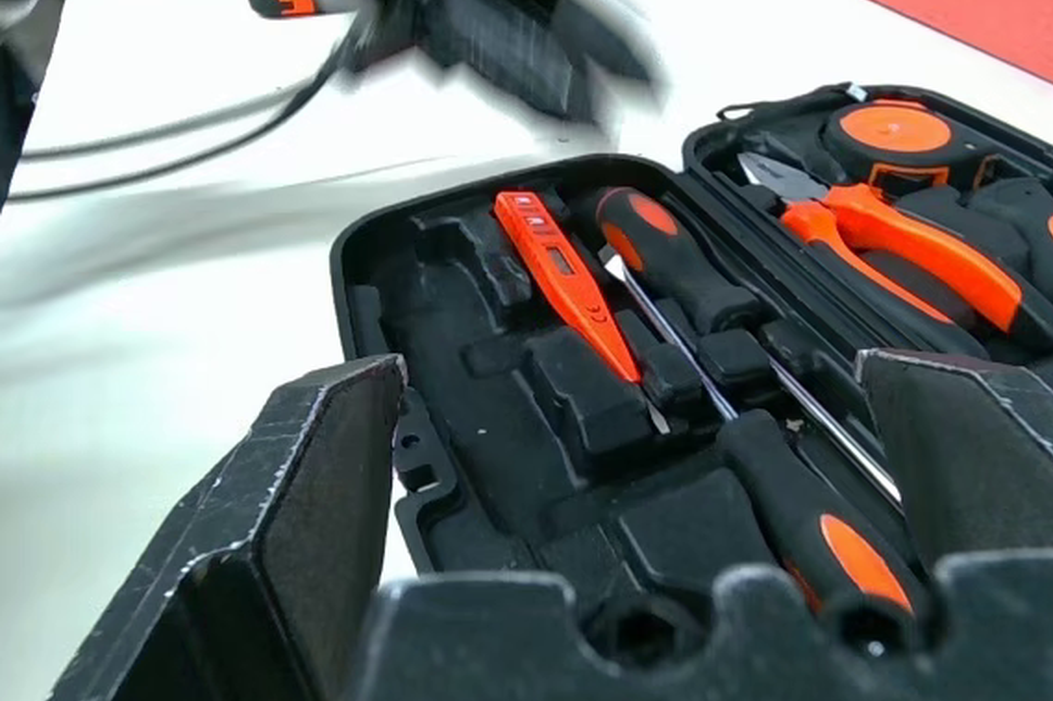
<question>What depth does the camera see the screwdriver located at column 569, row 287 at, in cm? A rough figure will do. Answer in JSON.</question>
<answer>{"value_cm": 24}</answer>
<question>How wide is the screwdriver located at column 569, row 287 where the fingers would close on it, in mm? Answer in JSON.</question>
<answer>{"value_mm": 17}</answer>
